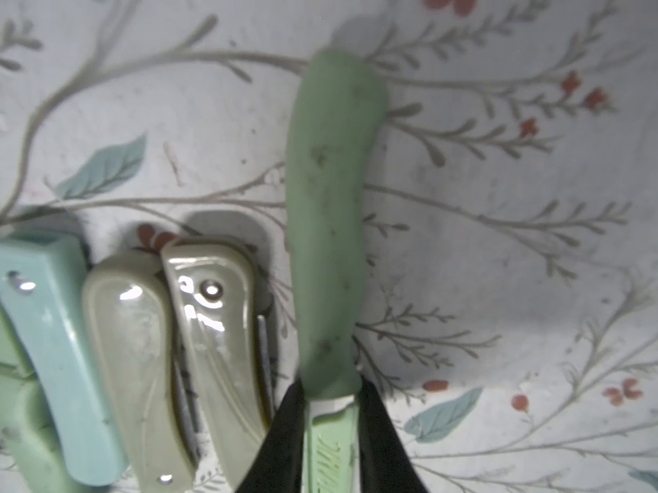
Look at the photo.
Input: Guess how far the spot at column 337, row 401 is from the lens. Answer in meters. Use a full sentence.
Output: The camera is separated from the spot at column 337, row 401 by 0.087 m.
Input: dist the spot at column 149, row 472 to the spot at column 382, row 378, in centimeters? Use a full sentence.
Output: A string stretched from the spot at column 149, row 472 to the spot at column 382, row 378 would measure 9.2 cm.
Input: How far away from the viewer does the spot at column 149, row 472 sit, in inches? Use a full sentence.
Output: The spot at column 149, row 472 lies at roughly 4.1 in from the camera.
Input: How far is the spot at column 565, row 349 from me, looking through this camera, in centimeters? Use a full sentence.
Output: Seen from the camera, the spot at column 565, row 349 lies at a depth of 8.3 cm.
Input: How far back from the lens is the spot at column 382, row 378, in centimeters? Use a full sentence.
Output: Relative to the camera, the spot at column 382, row 378 sits at a depth of 9.1 cm.
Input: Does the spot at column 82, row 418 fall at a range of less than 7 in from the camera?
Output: yes
